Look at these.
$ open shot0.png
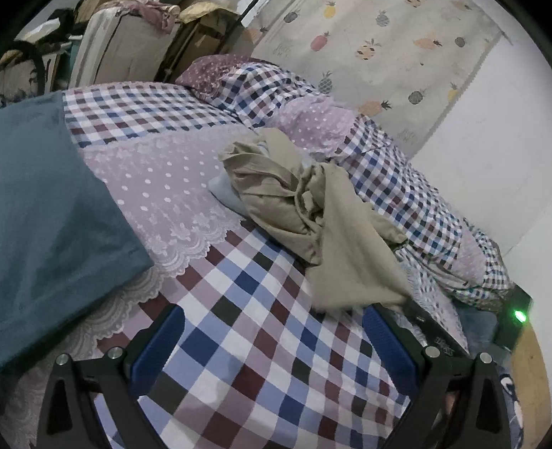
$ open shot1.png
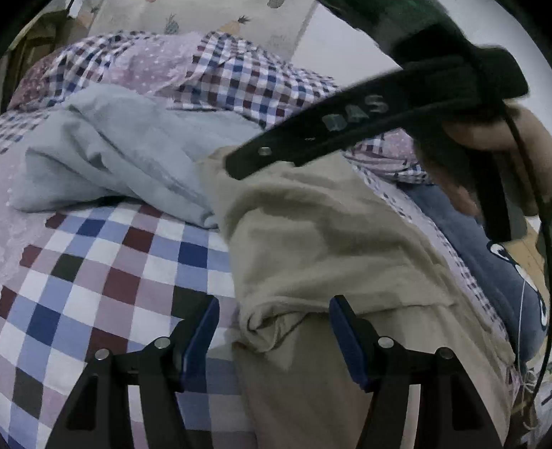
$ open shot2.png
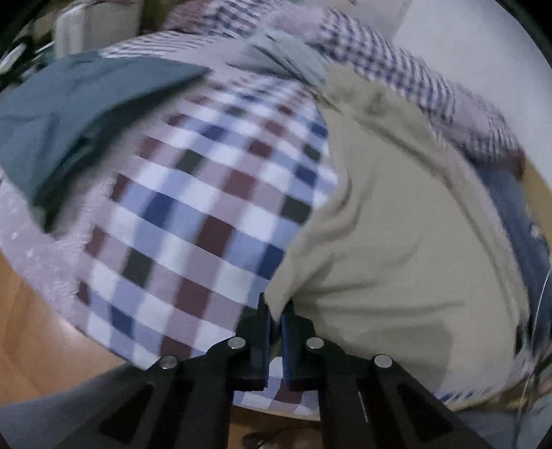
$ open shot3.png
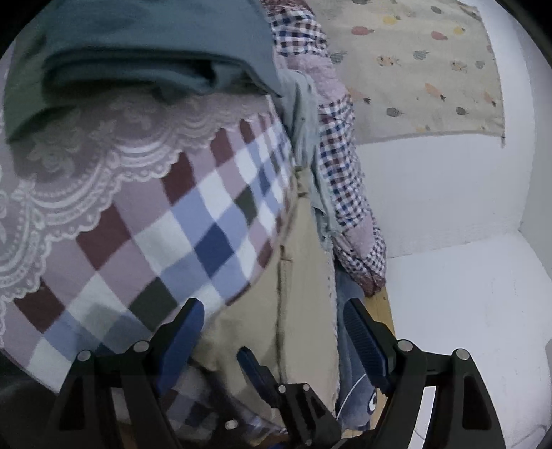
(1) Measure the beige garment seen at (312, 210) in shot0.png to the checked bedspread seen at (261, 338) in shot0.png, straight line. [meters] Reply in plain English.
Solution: Somewhere around 0.169 m.
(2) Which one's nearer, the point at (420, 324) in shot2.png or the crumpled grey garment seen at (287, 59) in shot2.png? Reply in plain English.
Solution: I'd say the point at (420, 324) in shot2.png.
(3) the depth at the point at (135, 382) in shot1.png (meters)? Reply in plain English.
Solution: Estimated at 0.056 m.
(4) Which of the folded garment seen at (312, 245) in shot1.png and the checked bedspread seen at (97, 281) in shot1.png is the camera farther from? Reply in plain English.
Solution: Probably the folded garment.
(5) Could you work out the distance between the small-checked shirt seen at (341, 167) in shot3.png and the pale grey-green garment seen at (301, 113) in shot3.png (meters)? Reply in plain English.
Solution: Around 0.548 m.
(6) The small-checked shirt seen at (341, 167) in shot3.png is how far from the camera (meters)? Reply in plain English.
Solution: Around 0.941 m.
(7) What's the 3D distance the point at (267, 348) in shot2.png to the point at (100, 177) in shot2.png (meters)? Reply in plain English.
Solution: roughly 0.139 m
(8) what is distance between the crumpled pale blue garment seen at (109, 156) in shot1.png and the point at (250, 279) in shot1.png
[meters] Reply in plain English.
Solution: Close to 0.182 m.
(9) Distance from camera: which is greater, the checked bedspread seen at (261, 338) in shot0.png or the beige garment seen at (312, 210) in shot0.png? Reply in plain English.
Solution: The beige garment is deeper.
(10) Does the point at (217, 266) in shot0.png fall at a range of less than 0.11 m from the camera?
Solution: Nope
